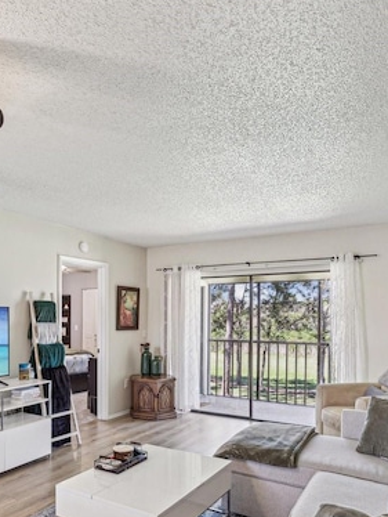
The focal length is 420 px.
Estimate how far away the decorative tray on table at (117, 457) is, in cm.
270.3
